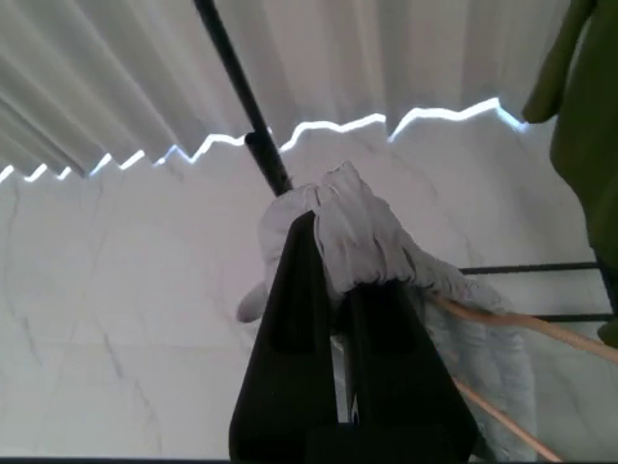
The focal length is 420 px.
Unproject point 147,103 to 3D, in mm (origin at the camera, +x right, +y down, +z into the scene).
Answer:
(-574, -455, 1460)

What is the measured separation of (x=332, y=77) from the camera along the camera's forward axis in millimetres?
1408

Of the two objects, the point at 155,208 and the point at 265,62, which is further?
the point at 155,208

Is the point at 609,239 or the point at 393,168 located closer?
the point at 609,239

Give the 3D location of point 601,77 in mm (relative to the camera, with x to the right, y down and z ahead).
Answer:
(413, -217, 605)

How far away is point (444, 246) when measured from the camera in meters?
1.28

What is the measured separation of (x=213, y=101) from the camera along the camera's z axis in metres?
1.51

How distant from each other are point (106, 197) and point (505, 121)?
155.1 centimetres

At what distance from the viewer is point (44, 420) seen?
128.1 centimetres

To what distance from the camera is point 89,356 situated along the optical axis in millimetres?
1367

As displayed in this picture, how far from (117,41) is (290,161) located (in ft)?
2.26

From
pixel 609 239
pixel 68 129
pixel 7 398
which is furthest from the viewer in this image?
pixel 68 129

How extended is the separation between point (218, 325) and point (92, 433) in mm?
493

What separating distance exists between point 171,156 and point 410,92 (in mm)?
972

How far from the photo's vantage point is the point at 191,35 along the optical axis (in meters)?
1.25

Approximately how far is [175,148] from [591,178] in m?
1.45

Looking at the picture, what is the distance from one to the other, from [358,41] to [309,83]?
0.23 m

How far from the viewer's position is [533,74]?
1.29 meters

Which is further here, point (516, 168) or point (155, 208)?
point (155, 208)

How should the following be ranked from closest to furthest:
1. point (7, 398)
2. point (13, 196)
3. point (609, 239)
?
1. point (609, 239)
2. point (7, 398)
3. point (13, 196)

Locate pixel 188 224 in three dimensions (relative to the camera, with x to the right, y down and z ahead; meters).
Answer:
(-0.450, -0.026, 1.551)

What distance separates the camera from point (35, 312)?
1.51 meters

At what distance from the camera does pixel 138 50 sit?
1301 millimetres
